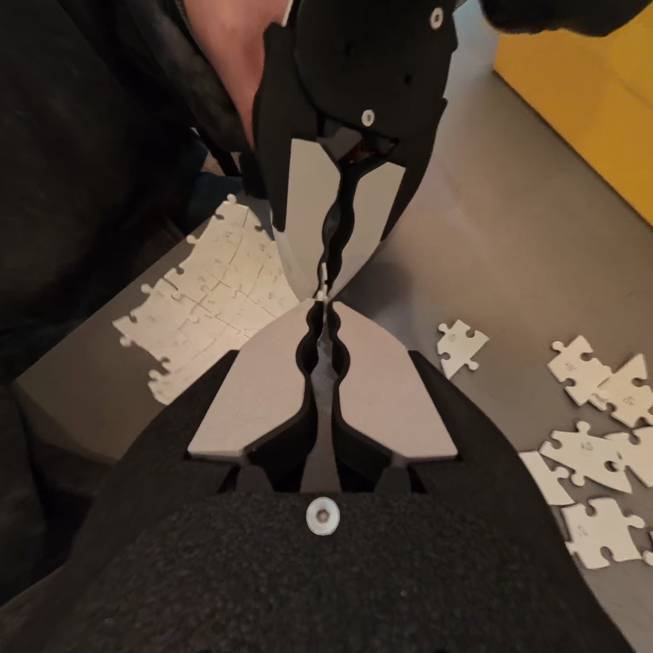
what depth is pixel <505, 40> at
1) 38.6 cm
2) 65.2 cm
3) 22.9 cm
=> 3) 22.9 cm
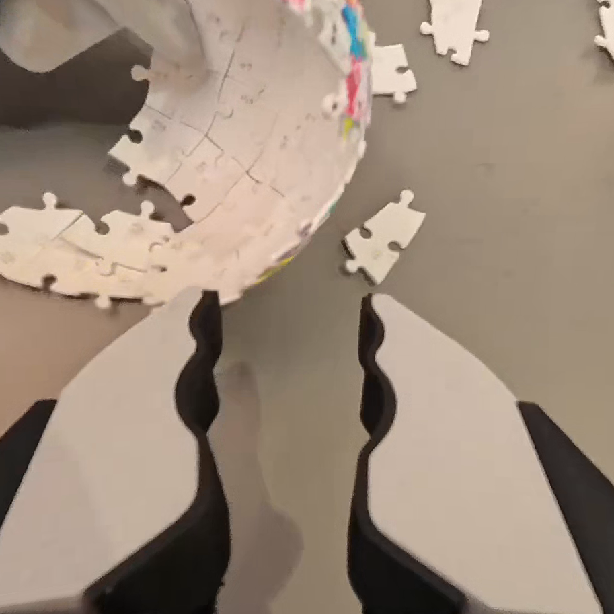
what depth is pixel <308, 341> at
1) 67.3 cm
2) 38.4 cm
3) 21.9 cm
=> 3) 21.9 cm
